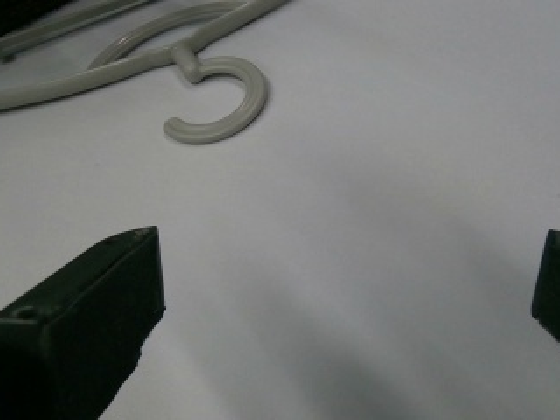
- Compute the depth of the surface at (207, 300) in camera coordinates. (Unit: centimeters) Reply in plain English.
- The surface at (207, 300) is at a depth of 15.6 centimeters.
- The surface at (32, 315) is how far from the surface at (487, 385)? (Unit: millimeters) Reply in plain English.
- Measured in 3D, the distance from the surface at (487, 385) to the surface at (32, 315) is 126 millimeters.
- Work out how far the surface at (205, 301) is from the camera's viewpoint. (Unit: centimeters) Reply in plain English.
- From where the picture was taken, the surface at (205, 301) is about 15.6 centimeters away.
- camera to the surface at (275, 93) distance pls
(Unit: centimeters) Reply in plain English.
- Measured from the camera, the surface at (275, 93) is 21.9 centimeters away.
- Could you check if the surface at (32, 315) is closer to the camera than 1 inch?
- No
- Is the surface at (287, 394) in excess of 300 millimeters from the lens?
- No
